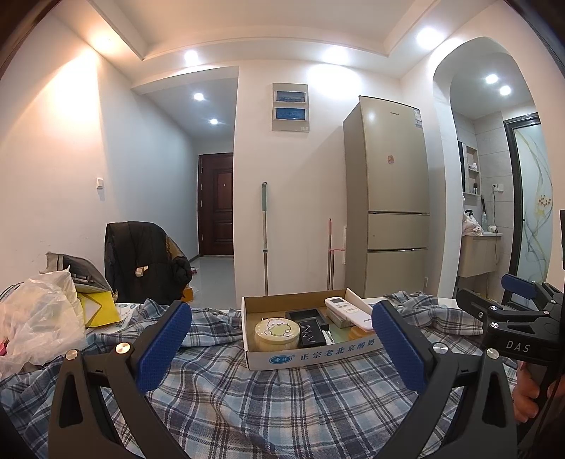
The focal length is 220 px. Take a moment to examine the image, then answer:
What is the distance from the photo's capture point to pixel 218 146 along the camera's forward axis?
160.79 inches

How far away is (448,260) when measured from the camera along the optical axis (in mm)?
1419

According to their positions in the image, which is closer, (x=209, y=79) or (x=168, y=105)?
(x=209, y=79)

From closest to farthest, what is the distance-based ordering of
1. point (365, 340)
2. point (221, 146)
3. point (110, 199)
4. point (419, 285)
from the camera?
point (365, 340) → point (419, 285) → point (110, 199) → point (221, 146)

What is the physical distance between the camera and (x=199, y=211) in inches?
167.12

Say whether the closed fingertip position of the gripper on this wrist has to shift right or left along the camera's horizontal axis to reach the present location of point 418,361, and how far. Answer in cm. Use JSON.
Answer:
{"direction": "right", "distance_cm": 5.1}

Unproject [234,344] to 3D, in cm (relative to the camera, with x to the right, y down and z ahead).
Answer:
(-8.3, 18.3, 33.6)

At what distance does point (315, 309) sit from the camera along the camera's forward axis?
41.7 cm

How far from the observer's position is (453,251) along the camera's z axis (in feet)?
4.632

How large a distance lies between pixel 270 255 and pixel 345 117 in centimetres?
136.4

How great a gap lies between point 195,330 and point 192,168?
4.164 metres

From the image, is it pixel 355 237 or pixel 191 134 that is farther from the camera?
pixel 191 134

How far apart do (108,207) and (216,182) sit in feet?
9.087

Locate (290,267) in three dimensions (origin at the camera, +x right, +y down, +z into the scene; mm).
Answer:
(68, 238, 1780)

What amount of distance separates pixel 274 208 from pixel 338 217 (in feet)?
1.744

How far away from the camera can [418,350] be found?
0.063m

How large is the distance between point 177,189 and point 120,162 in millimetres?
1556

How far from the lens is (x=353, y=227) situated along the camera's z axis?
1.588m

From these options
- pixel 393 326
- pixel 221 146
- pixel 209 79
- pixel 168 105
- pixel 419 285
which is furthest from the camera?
pixel 221 146

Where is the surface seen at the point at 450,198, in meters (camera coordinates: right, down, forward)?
(1.357, -0.324, 1.352)

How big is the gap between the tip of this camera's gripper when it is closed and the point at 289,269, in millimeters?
1666

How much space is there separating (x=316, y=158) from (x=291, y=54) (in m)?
1.103

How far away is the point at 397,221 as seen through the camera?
4.246ft

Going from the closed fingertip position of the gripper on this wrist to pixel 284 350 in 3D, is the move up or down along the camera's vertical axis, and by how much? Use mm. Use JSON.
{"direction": "down", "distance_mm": 125}

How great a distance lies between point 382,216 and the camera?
1291mm

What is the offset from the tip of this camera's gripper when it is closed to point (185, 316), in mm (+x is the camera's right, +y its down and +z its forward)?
(-50, 6, -31)

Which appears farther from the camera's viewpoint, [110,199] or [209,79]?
[209,79]
